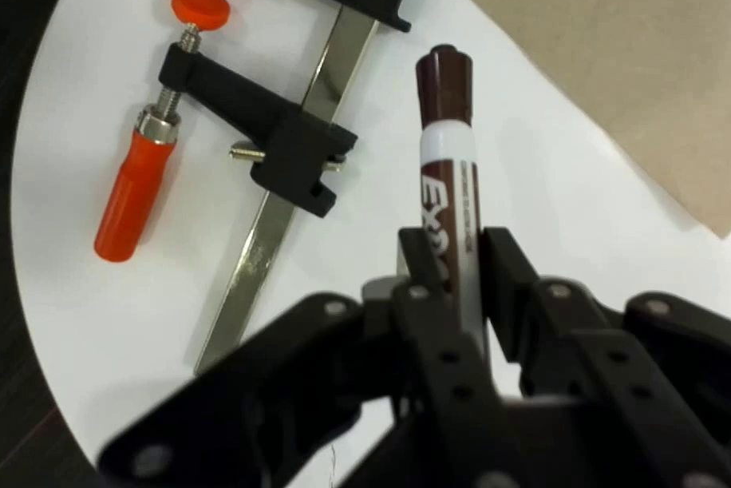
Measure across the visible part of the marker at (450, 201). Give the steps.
True size ≈ 1.6 cm
Opposite edges: (421, 203), (478, 200)
Size in pixels = √((478 - 421)² + (203 - 200)²) = 57 px
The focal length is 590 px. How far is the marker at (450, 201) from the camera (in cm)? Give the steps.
Distance = focal length · true size / size in pixels = 590 · 1.6 / 57 = 16.6 cm
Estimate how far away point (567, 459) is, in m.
0.083
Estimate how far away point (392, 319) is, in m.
0.125
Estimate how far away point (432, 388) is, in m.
0.089
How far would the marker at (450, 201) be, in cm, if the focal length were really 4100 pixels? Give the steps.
Distance = focal length · true size / size in pixels = 4100 · 1.6 / 57 = 115.1 cm
